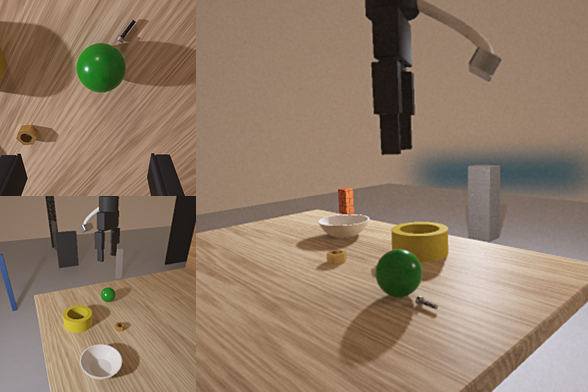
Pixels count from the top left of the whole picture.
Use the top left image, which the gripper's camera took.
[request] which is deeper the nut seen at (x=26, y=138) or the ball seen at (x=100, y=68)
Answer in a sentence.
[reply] From the camera's viewpoint, the farther of the nut seen at (x=26, y=138) and the ball seen at (x=100, y=68) is the nut.
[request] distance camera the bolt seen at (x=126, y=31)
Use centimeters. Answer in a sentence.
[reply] The estimated depth of the bolt seen at (x=126, y=31) from the camera is 27.9 centimeters.
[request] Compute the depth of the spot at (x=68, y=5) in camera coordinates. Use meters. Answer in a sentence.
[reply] The estimated depth of the spot at (x=68, y=5) from the camera is 0.274 meters.
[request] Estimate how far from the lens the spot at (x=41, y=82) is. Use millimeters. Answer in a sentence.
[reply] The spot at (x=41, y=82) has a depth from the camera of 333 millimeters.
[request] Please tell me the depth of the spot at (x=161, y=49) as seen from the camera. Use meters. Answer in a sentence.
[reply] Looking through the camera, the spot at (x=161, y=49) is about 0.298 meters away.
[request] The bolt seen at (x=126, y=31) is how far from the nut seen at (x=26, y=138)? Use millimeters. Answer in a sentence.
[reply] Measured point to point, the nut seen at (x=26, y=138) and the bolt seen at (x=126, y=31) are 259 millimeters apart.
